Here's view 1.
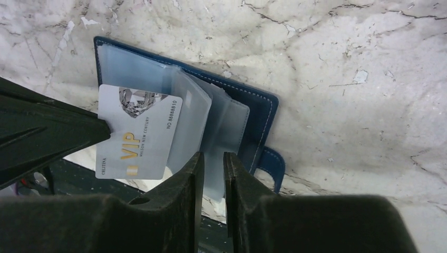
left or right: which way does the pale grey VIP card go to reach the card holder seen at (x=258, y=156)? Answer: Right.
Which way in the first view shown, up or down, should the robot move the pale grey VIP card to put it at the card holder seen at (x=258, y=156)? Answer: Down.
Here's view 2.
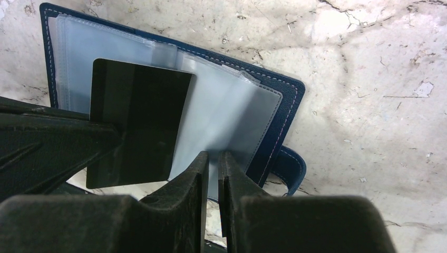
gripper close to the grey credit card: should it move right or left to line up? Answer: Left.
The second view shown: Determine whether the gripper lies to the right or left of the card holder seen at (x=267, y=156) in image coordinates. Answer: Left.
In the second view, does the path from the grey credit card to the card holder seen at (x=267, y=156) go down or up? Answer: Down.
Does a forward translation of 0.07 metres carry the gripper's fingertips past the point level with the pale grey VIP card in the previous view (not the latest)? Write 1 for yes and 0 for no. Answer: 1
